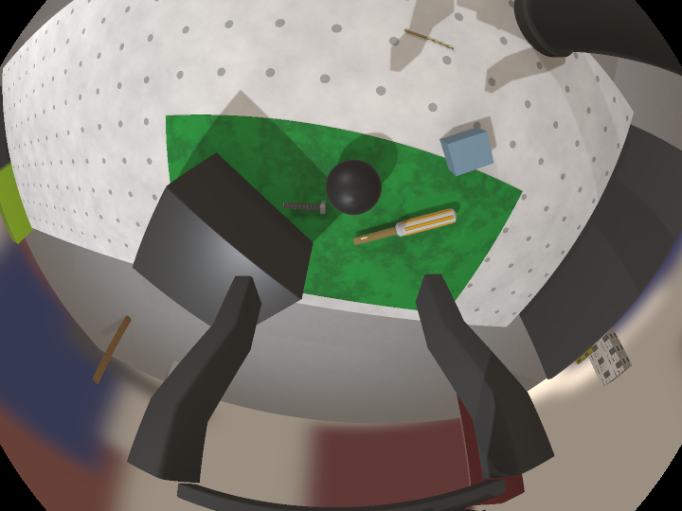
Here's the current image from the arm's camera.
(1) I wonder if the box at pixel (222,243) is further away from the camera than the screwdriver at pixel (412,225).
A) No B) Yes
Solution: A
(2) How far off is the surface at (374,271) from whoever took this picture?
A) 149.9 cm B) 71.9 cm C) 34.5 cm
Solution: C
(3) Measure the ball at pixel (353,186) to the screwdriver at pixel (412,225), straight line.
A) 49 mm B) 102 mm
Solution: B
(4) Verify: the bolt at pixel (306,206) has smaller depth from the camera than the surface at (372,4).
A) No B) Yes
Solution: A
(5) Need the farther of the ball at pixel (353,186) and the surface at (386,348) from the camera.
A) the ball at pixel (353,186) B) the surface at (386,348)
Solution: B
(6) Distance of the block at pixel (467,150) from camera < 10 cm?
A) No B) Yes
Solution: A
